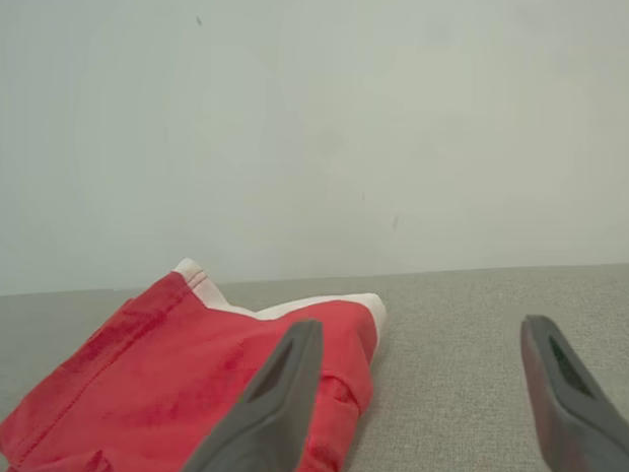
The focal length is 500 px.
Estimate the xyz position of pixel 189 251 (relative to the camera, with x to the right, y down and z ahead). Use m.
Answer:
(-0.164, 0.024, 0.742)

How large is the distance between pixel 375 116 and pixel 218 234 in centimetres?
26.7

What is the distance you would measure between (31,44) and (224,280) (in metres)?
0.35

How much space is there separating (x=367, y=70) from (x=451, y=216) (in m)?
0.19

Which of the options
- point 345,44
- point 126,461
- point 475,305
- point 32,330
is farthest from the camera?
point 345,44

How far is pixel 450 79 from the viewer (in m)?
0.56

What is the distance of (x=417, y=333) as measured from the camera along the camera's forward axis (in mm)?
345

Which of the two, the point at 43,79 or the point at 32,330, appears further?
the point at 43,79

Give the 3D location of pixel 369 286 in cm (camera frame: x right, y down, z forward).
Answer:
(4.9, 4.5, 45.2)

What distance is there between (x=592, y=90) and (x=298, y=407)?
0.55 m

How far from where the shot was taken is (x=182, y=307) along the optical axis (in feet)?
1.09

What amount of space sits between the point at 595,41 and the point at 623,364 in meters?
0.39

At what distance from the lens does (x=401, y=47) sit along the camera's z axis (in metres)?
0.57

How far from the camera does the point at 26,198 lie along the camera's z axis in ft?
2.62

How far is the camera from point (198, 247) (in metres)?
0.74

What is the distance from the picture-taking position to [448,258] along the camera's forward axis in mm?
622

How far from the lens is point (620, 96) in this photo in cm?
50.2

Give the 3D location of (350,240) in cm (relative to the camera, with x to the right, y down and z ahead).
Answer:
(4.7, 0.4, 66.1)

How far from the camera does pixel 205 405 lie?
0.25 metres

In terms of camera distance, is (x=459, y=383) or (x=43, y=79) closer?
(x=459, y=383)

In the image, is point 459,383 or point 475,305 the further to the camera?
point 475,305

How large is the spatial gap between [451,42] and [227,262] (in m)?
0.40

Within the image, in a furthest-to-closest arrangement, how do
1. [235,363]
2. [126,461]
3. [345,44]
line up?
[345,44], [235,363], [126,461]
